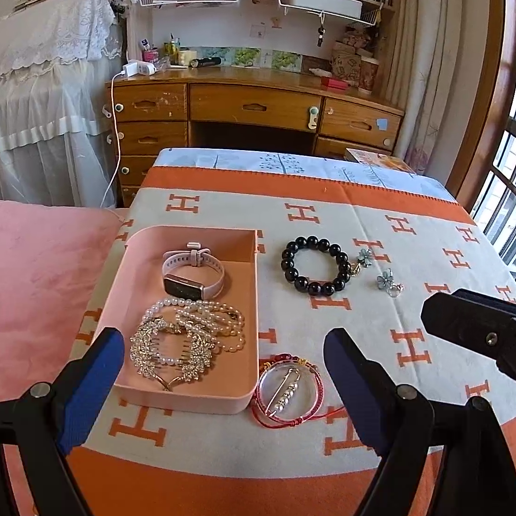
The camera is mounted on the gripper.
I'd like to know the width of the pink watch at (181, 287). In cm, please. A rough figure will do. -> 7 centimetres.
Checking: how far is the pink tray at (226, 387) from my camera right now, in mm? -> 224 millimetres.
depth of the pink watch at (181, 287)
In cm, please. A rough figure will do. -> 28 centimetres.
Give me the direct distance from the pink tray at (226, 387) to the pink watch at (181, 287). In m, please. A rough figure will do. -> 0.11 metres.
